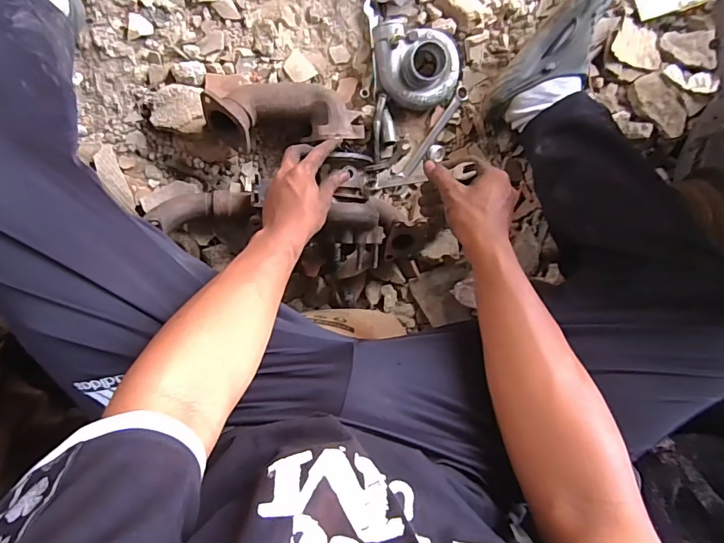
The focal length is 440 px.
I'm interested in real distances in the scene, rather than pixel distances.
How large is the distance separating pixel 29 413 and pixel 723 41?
3.388 ft

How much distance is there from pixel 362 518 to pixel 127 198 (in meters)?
0.648

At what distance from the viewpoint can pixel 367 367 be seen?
17.66 inches

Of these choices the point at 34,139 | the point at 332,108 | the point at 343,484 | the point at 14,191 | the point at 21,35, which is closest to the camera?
the point at 343,484

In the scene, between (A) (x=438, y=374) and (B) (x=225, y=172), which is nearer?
(A) (x=438, y=374)

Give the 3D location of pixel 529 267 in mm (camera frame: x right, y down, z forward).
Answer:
(294, -7, 817)

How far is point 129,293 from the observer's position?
1.246 feet

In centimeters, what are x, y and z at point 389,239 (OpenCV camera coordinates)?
(4.2, -5.1, 70.8)

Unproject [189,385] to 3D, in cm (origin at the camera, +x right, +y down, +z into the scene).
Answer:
(-12.5, 8.2, 30.9)

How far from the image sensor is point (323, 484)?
0.895 feet

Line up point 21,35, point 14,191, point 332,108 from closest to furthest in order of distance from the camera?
point 14,191 < point 21,35 < point 332,108

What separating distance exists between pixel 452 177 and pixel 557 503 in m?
0.328

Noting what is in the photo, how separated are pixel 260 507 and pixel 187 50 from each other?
70.8cm

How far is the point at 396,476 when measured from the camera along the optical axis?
1.104 feet

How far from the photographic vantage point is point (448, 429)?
0.430m

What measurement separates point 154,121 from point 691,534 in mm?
932

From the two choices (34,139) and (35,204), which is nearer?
(35,204)

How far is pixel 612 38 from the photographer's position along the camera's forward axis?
30.49 inches

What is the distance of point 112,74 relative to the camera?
681mm

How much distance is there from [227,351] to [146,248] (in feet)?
0.479

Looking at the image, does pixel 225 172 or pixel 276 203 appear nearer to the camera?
pixel 276 203

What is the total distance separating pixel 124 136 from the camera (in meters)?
0.703

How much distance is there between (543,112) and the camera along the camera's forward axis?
2.339 feet
